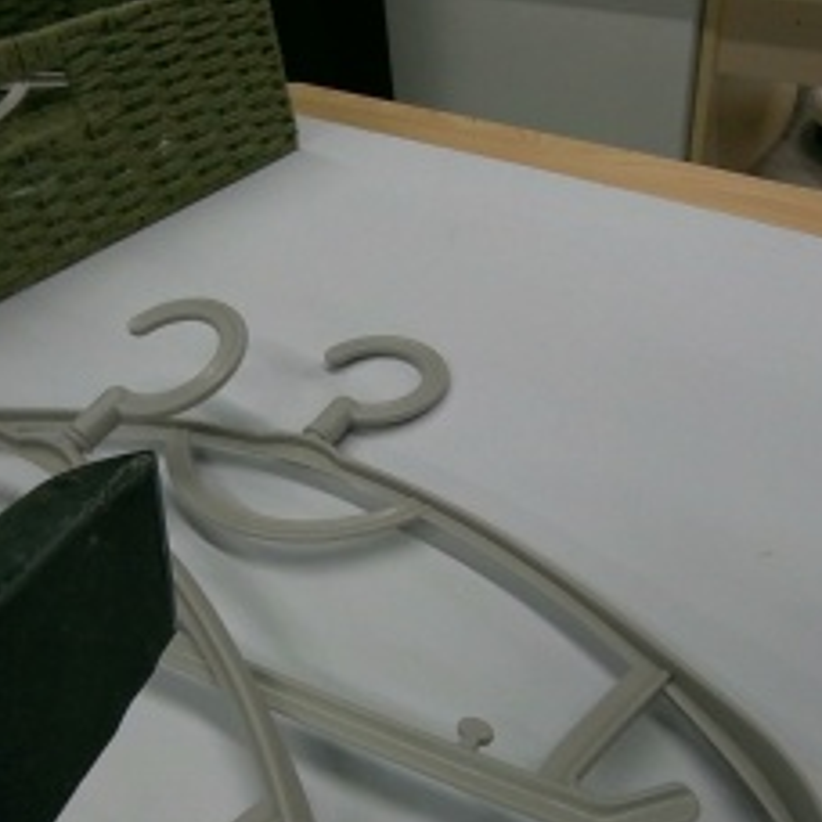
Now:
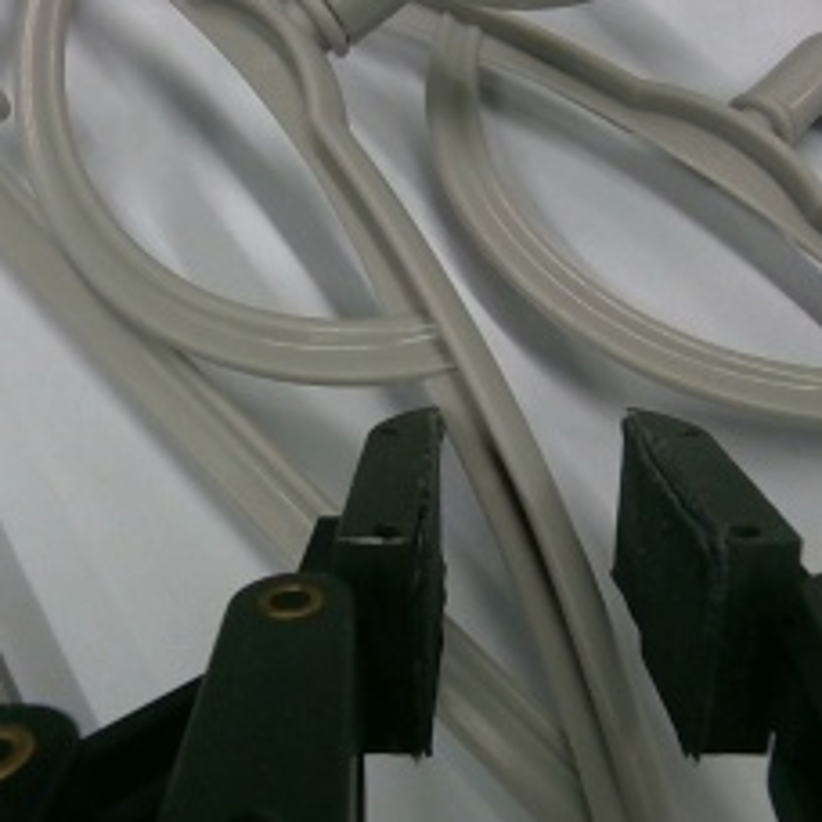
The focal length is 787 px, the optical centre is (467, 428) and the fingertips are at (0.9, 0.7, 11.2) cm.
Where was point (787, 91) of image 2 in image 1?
[324, 422]
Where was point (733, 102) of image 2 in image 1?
[303, 431]
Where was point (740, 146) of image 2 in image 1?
[308, 446]
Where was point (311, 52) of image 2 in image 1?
[74, 453]
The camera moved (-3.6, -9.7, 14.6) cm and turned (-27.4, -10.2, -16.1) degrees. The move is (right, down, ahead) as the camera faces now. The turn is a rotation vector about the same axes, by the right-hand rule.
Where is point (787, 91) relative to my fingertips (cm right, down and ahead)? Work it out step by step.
Same point in image 1: (324, 422)
Lens distortion: small
With the camera's turn undone = (324, 422) rotated by (27.4, 10.2, 16.1) degrees = (523, -6)
Parallax in x = 523 - 787 = -264 px
Pixels from centre = 523 - 467 = 56 px
Depth = (focal length · move right - pixels from centre · move ahead) / parallax = (787 · (-3.6) - 56 · 14.6) / (-264) = (-2833.2 - 817.6) / (-264) = -3650.8 / (-264) = 13.8 cm
Right of the camera = (x - centre x) · depth / focal length = (787 - 467) · 13.8 / 787 = 5.6 cm
Down from the camera = (y - centre y) · depth / focal length = (91 - 428) · 13.8 / 787 = -5.9 cm
Offset = (right, down, depth) - fingertips = (5.6, -5.9, 13.8) - (0.9, 0.7, 11.2) = (4.7, -6.6, 2.6) cm
Would the fingertips close on that exact spot? no
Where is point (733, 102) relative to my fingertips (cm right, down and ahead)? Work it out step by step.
Same point in image 1: (303, 431)
Lens distortion: small
With the camera's turn undone = (303, 431) rotated by (27.4, 10.2, 16.1) degrees = (498, 0)
Parallax in x = 498 - 733 = -235 px
Pixels from centre = 498 - 467 = 31 px
Depth = (focal length · move right - pixels from centre · move ahead) / parallax = (787 · (-3.6) - 31 · 14.6) / (-235) = (-2833.2 - 452.6) / (-235) = -3285.8 / (-235) = 14.0 cm
Right of the camera = (x - centre x) · depth / focal length = (733 - 467) · 14.0 / 787 = 4.7 cm
Down from the camera = (y - centre y) · depth / focal length = (102 - 428) · 14.0 / 787 = -5.8 cm
Offset = (right, down, depth) - fingertips = (4.7, -5.8, 14.0) - (0.9, 0.7, 11.2) = (3.8, -6.5, 2.8) cm
Would the fingertips close on that exact spot? no
